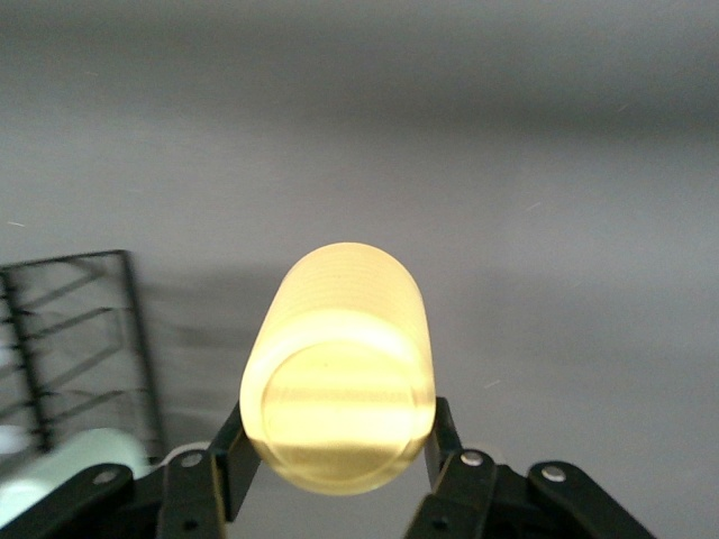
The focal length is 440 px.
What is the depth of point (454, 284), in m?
0.406
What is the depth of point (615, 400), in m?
0.414
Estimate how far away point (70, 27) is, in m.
0.392
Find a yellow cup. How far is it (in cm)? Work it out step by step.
Pixel: (338, 384)
Edges: (258, 335), (434, 406)
Apparent size = √((434 − 258)² + (406 − 335)²) = 190 px
Physical size ≈ 6.0 cm
Depth = focal length × physical size / apparent size = 440 × 6.0 / 190 = 13.9 cm
